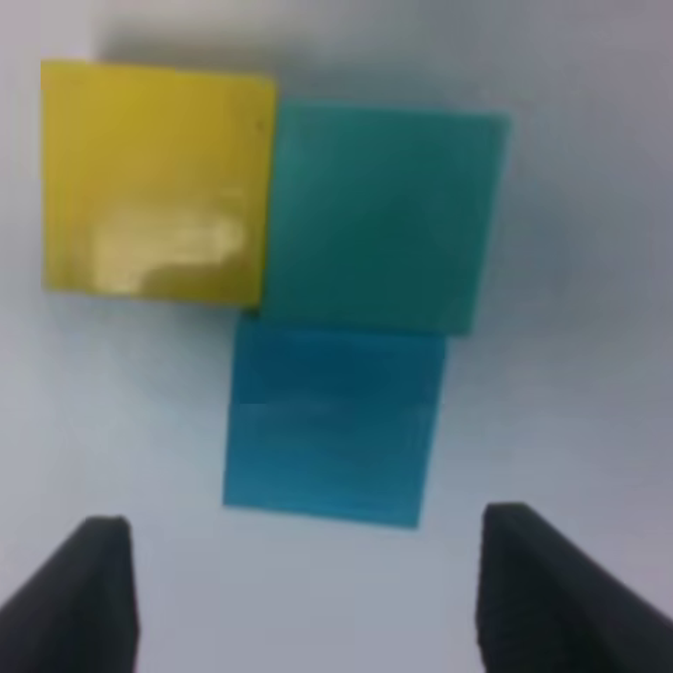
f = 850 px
- 0.07 m wide hole, the yellow cube at pixel (157, 182) pass or not
- Yes.
- Quick check: how far is the teal-green cube at pixel (382, 218) from the yellow cube at pixel (157, 182) (metres)?
- 0.039 m.
- Compute the depth of the teal-green cube at pixel (382, 218) in camera coordinates. Answer in metres.
- 0.148 m.
